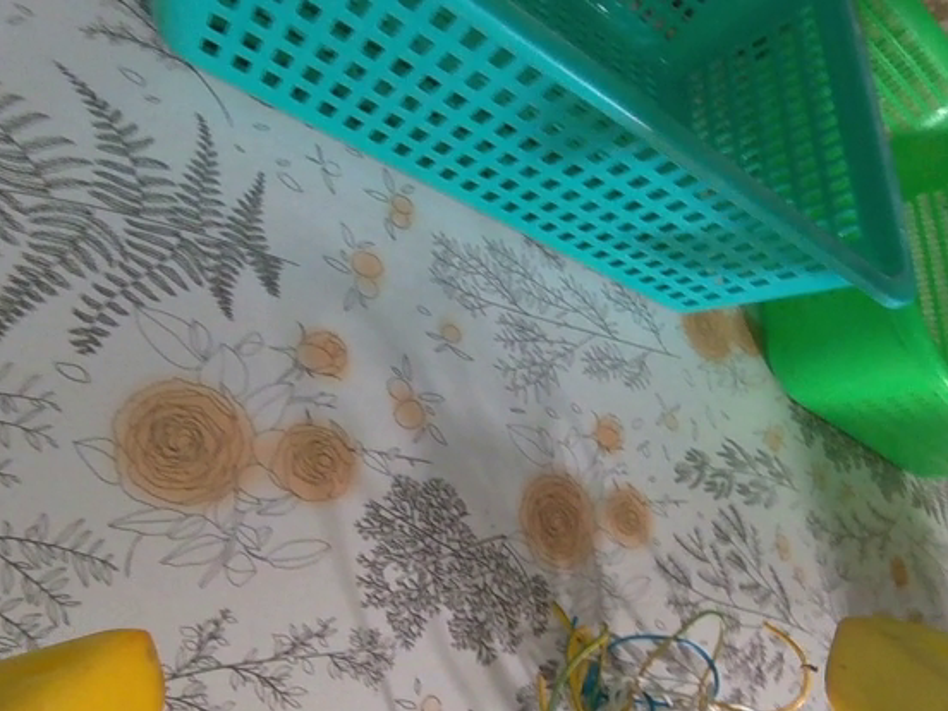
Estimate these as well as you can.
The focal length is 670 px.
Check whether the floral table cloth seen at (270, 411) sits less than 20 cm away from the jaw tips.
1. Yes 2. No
1. Yes
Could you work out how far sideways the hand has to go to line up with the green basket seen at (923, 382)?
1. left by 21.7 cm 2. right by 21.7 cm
2. right by 21.7 cm
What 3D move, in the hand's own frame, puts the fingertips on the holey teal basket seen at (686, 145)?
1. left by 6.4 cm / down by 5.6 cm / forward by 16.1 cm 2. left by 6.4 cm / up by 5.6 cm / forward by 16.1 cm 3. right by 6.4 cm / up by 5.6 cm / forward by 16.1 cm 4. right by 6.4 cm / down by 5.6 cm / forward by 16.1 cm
3. right by 6.4 cm / up by 5.6 cm / forward by 16.1 cm
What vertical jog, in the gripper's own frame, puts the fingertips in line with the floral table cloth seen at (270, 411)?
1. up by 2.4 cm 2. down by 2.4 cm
2. down by 2.4 cm
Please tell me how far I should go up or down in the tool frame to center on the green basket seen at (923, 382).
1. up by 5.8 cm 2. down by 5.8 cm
2. down by 5.8 cm
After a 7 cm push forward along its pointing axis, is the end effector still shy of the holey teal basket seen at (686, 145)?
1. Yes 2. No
1. Yes
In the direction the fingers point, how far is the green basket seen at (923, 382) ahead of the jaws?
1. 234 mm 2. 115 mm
1. 234 mm
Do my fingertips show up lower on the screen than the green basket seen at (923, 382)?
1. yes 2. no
1. yes
